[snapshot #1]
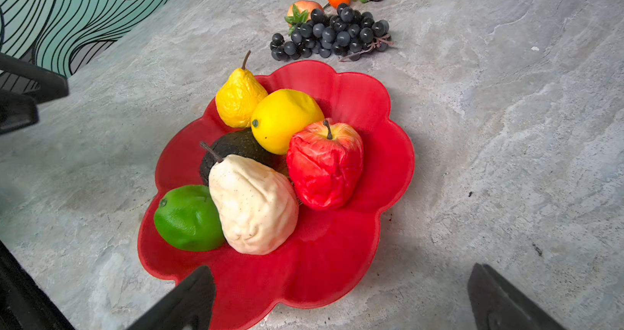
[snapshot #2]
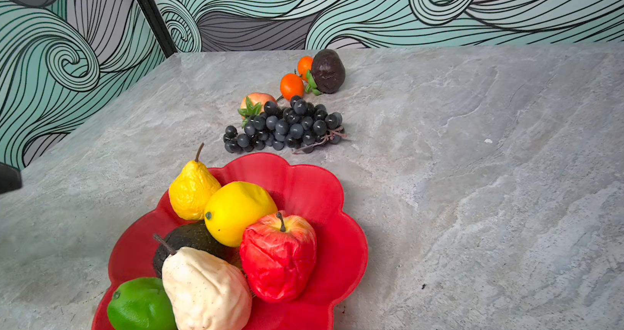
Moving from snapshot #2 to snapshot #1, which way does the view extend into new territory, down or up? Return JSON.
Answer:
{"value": "down"}
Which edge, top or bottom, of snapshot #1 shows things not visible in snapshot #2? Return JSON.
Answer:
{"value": "bottom"}
